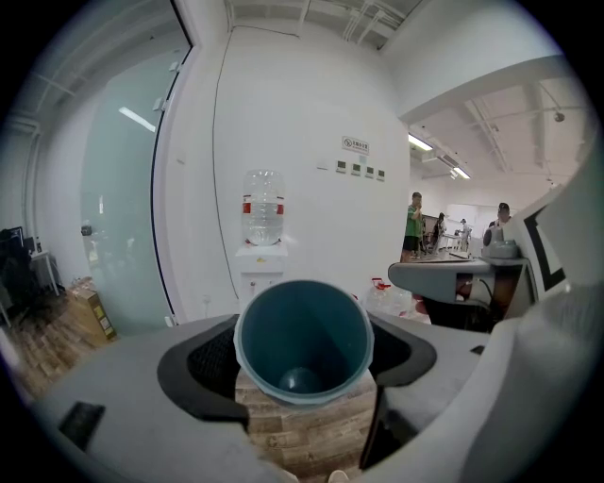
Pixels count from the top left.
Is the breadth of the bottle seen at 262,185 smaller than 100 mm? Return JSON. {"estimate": false}
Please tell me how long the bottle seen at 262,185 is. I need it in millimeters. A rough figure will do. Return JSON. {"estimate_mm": 440}
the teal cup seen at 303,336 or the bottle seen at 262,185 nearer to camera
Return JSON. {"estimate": "teal cup"}
